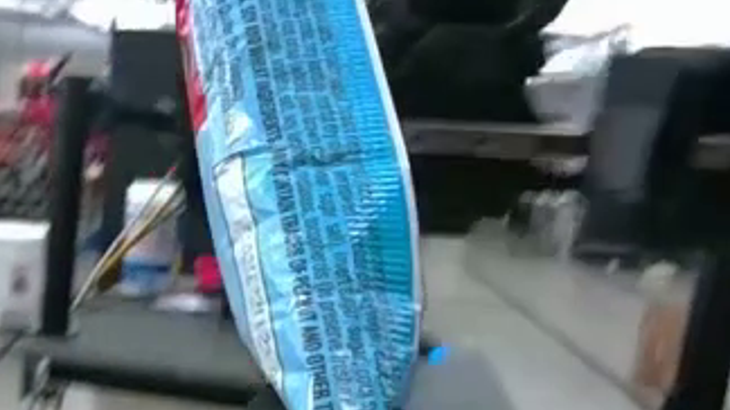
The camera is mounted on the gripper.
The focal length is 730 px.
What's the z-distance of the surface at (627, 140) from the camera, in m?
0.209 m.
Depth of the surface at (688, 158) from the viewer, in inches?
About 8.9 in.
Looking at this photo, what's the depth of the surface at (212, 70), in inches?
4.3 in or so.
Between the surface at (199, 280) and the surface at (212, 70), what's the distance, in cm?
Close to 130.9 cm.
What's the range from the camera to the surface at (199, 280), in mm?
About 1373 mm.
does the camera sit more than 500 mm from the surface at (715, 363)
Yes
